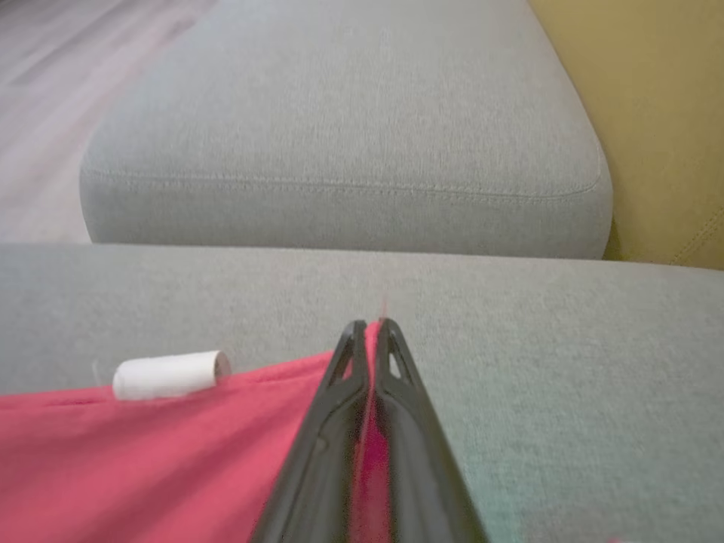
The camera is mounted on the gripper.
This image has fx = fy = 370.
The camera is separated from the spot at pixel x=596, y=406 by 16 cm.
Seen from the camera, the spot at pixel x=229, y=33 lies at a depth of 49 cm.
The spot at pixel x=344, y=71 appears at a camera distance of 41 cm.
The distance between the lens and the spot at pixel x=688, y=218 is 33 cm.
Of the spot at pixel x=608, y=340 and the spot at pixel x=367, y=90, the more remote from the camera is the spot at pixel x=367, y=90.
The camera sees the spot at pixel x=291, y=235 at a depth of 35 cm.
